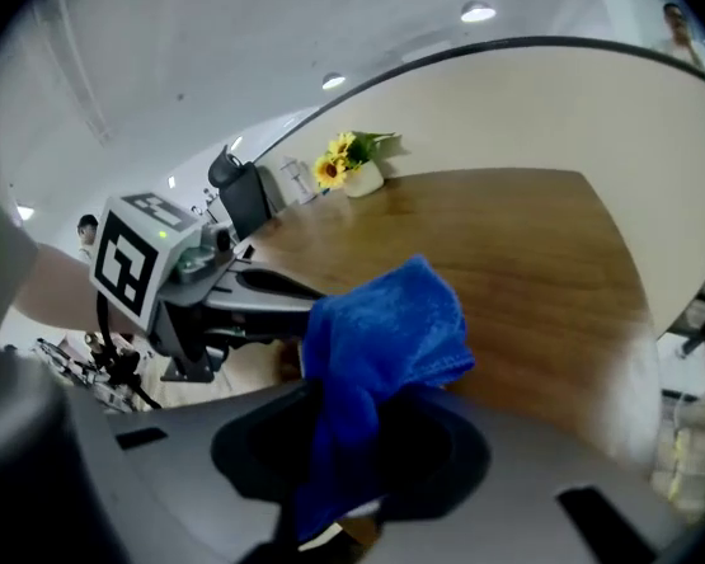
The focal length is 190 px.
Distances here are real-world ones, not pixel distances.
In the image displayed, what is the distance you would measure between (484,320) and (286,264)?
356 millimetres

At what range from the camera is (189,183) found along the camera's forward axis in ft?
10.46

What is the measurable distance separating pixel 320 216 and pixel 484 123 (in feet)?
1.53

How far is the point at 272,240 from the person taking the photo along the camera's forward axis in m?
0.56

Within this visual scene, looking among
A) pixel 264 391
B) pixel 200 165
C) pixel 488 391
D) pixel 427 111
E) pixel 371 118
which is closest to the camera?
pixel 264 391

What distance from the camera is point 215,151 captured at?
3.14 metres

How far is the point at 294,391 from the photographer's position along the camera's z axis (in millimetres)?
74

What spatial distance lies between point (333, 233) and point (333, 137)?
38.5 cm

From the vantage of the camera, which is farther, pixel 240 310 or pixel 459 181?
pixel 459 181

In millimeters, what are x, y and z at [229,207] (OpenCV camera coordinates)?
(-788, -475, 1062)

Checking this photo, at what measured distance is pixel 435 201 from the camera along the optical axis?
0.33 m

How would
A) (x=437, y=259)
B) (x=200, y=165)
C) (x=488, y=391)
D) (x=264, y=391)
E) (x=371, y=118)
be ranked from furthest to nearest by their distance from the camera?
(x=200, y=165) → (x=371, y=118) → (x=437, y=259) → (x=488, y=391) → (x=264, y=391)

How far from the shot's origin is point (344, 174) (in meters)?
0.44

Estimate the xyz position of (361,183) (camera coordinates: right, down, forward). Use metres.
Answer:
(0.023, -0.266, 0.483)

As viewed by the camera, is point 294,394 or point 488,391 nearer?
point 294,394

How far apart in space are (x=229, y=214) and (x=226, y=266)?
125.3 cm

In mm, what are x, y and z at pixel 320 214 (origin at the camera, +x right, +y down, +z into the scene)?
(-93, -199, 539)

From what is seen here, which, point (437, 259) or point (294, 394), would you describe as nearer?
point (294, 394)

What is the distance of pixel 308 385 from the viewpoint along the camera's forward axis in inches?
3.27

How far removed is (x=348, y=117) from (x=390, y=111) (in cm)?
13.6

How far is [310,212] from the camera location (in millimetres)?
593

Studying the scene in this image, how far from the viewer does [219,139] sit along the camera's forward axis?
297.4cm

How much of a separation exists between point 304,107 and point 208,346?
573.9 cm
